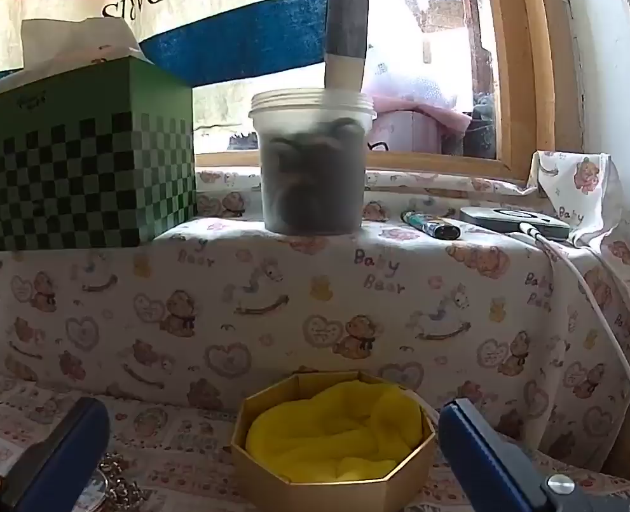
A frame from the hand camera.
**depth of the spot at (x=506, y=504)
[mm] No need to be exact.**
63 mm.

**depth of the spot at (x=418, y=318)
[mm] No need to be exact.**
260 mm.

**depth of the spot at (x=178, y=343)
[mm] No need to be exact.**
277 mm.

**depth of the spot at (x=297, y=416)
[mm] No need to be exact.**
252 mm.

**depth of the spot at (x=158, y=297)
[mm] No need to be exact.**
269 mm.

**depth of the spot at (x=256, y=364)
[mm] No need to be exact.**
277 mm.

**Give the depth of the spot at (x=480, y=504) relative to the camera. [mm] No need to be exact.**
73 mm.

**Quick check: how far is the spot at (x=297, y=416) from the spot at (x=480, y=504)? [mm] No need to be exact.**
193 mm.

